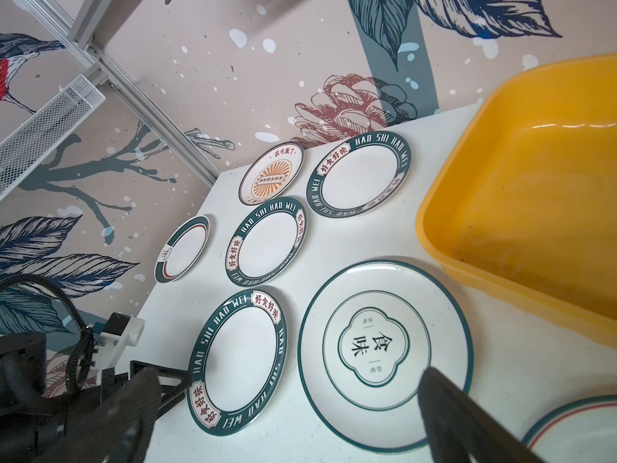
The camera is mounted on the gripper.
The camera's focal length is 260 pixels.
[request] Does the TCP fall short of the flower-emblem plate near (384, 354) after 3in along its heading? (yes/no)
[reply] yes
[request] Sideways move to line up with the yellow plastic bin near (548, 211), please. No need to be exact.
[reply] 10in right or so.
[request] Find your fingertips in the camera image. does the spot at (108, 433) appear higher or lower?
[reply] The spot at (108, 433) is lower in the camera image.
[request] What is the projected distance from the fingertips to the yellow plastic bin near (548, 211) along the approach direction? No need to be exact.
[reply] 7in forward.
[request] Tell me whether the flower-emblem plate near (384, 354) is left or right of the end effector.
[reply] Going by the photo, right.
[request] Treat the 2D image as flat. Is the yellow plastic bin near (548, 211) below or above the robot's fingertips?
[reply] The yellow plastic bin near (548, 211) appears above the robot's fingertips in the 2D image.
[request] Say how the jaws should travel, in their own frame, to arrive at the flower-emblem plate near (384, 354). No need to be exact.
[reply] Go 4in right, 6in down and 5in forward.
